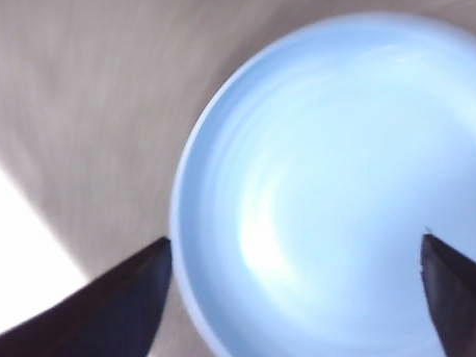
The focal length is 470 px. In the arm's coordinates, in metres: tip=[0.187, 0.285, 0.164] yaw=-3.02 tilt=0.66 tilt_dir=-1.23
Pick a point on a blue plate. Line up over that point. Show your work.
Blue plate: pixel (372, 130)
Going straight down, the gripper lands at: (335, 260)
Offset right in the picture: about 0.022 m
Offset up in the picture: about 0.069 m
Picture right, in the arm's axes = (cos(yaw), sin(yaw)) = (cos(-3.02), sin(-3.02)) = (-0.993, -0.121)
Picture up, in the arm's axes = (-sin(yaw), cos(yaw)) = (0.121, -0.993)
Move = offset right * picture right + offset up * picture up = 0.022 * (-0.993, -0.121) + 0.069 * (0.121, -0.993) = (-0.013, -0.071) m
Target = tip + move = (0.187, 0.285) + (-0.013, -0.071) = (0.174, 0.214) m
Length of the move = sqrt((-0.013)^2 + (-0.071)^2) = 0.072 m
Lined up to begin with (within 0.02 m)? 0.072 >= 0.02, so no
